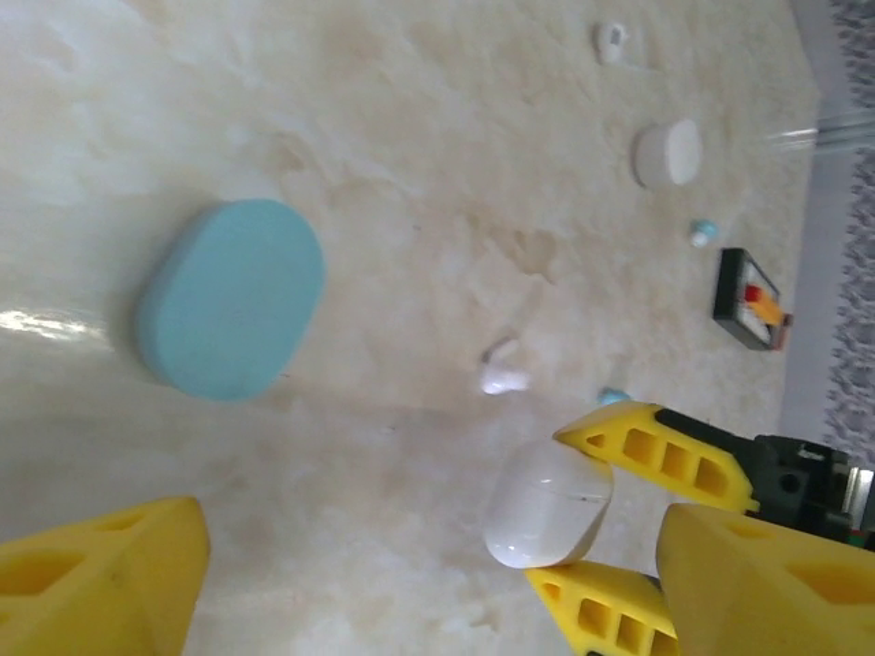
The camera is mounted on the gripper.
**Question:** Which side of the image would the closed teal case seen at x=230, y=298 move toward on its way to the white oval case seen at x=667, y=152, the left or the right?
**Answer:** right

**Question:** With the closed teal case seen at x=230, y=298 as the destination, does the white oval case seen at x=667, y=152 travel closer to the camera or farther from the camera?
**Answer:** closer

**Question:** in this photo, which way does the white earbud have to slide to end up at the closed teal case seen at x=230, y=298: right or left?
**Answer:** left

